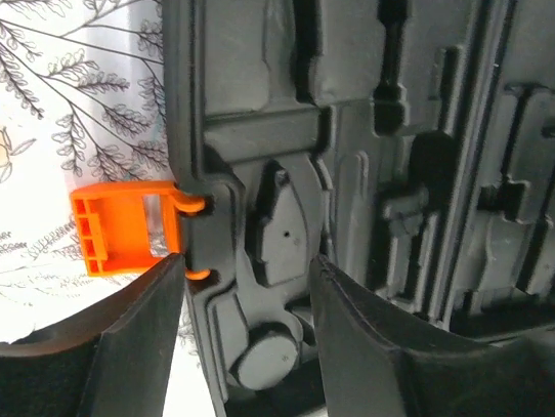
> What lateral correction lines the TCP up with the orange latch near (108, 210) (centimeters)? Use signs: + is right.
-5.3
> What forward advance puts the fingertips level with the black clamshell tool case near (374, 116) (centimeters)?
6.7
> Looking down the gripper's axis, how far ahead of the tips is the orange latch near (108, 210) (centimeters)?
1.7
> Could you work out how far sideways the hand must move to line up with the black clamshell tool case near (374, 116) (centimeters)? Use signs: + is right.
5.8
